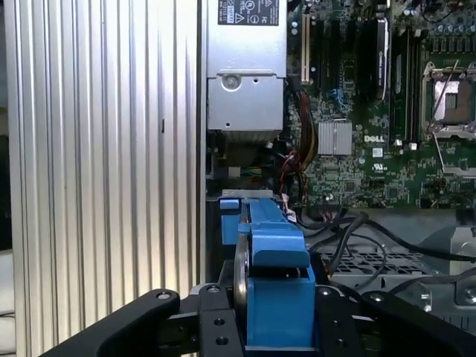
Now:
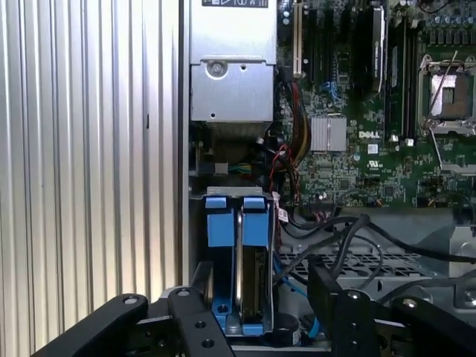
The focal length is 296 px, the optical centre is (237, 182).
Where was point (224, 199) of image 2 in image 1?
[237, 201]
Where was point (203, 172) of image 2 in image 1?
[218, 175]
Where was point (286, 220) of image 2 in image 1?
[294, 220]
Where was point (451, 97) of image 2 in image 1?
[454, 103]
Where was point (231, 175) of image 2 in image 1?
[243, 178]
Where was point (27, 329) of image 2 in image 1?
[51, 320]
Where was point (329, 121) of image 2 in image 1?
[335, 126]
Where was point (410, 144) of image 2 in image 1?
[414, 148]
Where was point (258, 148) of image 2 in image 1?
[267, 152]
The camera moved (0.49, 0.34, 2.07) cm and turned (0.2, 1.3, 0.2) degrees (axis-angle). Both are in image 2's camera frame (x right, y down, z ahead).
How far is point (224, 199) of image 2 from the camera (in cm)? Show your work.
In image 1: (237, 201)
Lens distortion: small
Corrected for the turn = (237, 201) rotated by (-0.2, -1.3, -0.2) degrees = (230, 202)
Parallax in x = 230 - 224 = 6 px, too small to triangulate
Depth ≈ 23.4 cm
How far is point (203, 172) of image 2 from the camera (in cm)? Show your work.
In image 1: (218, 175)
Lens distortion: small
Corrected for the turn = (218, 175) rotated by (-0.2, -1.3, -0.2) degrees = (211, 176)
Parallax in x = 211 - 203 = 8 px, too small to triangulate
Depth ≈ 24.9 cm
